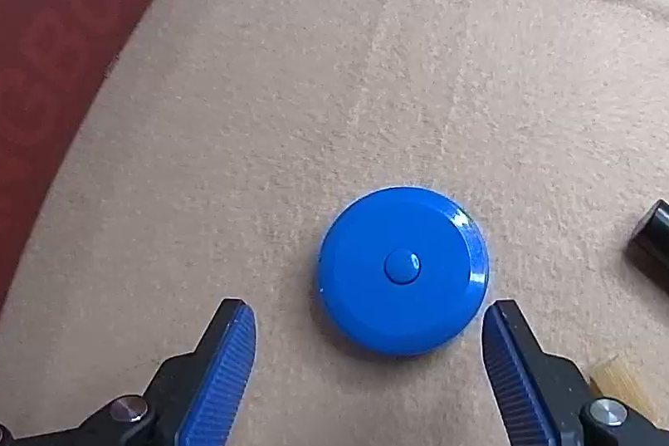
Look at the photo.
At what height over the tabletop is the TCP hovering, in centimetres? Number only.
2.5
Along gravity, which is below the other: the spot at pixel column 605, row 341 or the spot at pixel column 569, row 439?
spot at pixel column 605, row 341
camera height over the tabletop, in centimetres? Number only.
15.7
